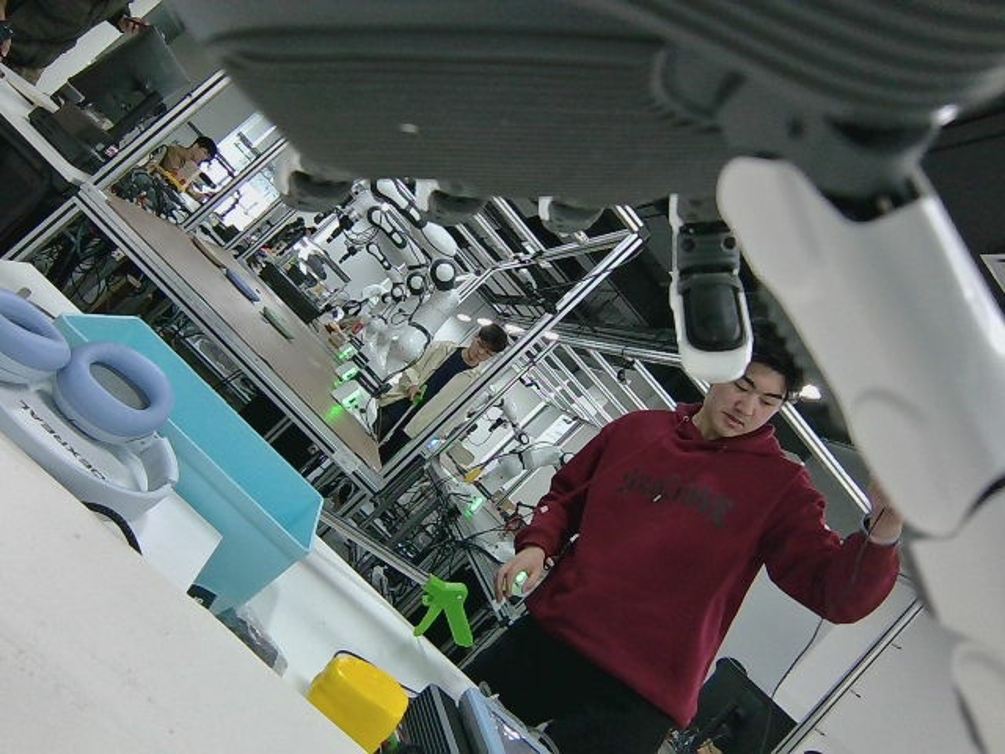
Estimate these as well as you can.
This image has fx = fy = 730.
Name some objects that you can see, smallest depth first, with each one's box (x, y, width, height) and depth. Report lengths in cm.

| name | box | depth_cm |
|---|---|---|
| blue headphones | [0, 289, 179, 229] | 60.0 |
| yellow plastic object | [308, 655, 100, 97] | 68.4 |
| light blue plastic bin | [57, 314, 265, 299] | 69.4 |
| green plastic clamp | [413, 575, 60, 72] | 117.3 |

